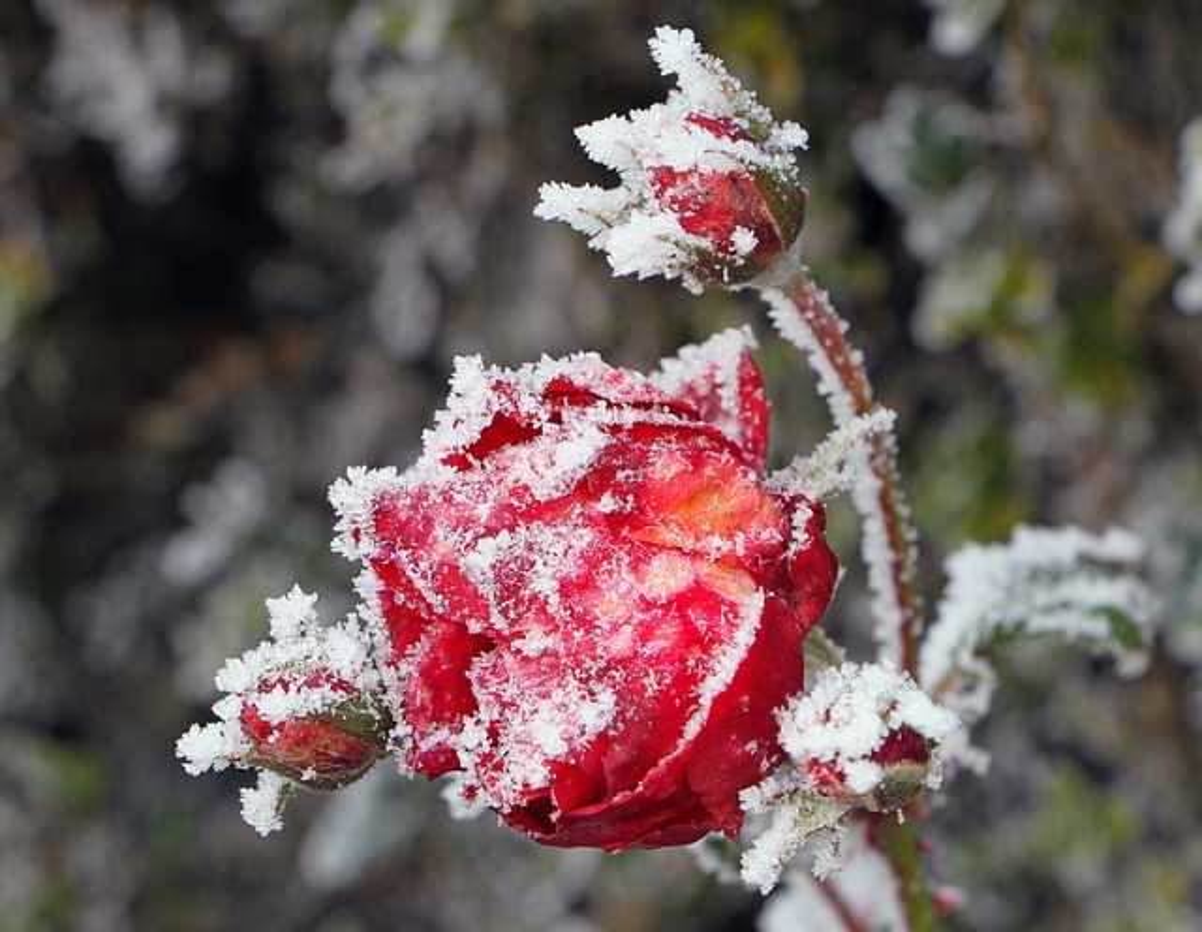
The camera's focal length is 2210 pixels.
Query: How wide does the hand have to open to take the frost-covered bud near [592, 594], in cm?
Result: About 5.6 centimetres.
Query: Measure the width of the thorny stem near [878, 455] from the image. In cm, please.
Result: About 0.4 centimetres.
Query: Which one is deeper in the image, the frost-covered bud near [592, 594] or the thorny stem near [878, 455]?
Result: The thorny stem.
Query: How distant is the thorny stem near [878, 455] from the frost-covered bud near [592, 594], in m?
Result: About 0.059 metres.
